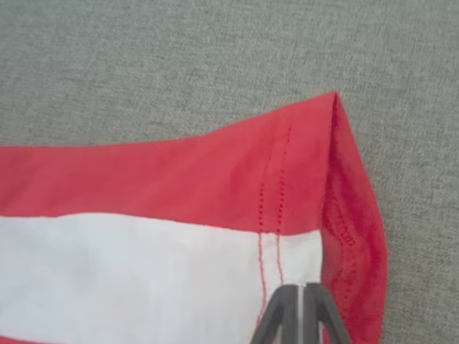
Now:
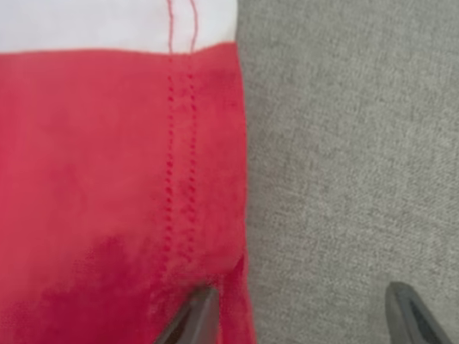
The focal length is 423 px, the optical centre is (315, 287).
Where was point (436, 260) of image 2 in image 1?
out of view
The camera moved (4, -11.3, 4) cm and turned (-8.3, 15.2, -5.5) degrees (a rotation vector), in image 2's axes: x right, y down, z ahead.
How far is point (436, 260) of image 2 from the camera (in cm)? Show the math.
Same point in image 1: out of view, so can't triangulate
Estimated depth ≈ 11.7 cm
